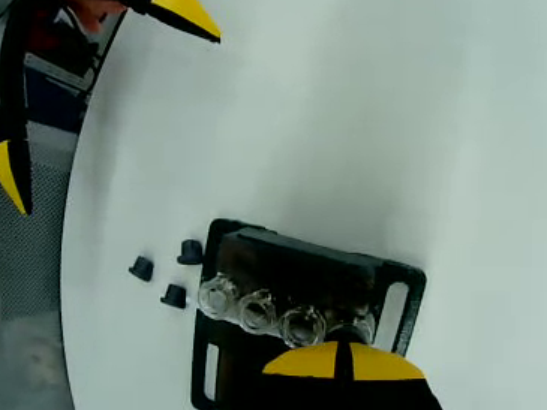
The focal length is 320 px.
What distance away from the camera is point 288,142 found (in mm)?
194

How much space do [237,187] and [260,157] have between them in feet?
0.079

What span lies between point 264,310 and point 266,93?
136 millimetres

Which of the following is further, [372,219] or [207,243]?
[207,243]

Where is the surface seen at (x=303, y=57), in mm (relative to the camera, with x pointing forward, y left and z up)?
(194, -17, 98)

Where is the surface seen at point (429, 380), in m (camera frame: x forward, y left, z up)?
(0.159, -0.091, -0.112)

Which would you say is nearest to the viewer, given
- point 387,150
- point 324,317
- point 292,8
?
point 324,317

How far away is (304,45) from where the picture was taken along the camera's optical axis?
7.66 inches

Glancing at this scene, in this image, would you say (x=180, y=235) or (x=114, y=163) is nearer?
(x=180, y=235)

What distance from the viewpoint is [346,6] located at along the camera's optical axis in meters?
0.186

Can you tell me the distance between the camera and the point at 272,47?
0.203m

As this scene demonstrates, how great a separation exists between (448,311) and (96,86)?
1.142 feet

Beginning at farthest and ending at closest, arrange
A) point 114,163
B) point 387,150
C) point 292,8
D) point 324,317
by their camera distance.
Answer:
1. point 114,163
2. point 292,8
3. point 387,150
4. point 324,317

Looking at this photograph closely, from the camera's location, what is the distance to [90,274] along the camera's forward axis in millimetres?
253

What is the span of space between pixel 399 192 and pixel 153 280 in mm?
185

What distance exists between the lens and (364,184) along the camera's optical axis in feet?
0.584

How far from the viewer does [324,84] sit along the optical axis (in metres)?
0.189

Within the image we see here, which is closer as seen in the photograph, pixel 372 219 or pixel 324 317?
pixel 324 317

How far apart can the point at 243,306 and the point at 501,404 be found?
18.2 cm

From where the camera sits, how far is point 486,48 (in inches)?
6.06

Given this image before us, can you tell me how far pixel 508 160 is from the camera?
0.488 ft

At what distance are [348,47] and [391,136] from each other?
0.068 meters

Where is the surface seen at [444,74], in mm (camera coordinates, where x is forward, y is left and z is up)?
(164, -103, 82)
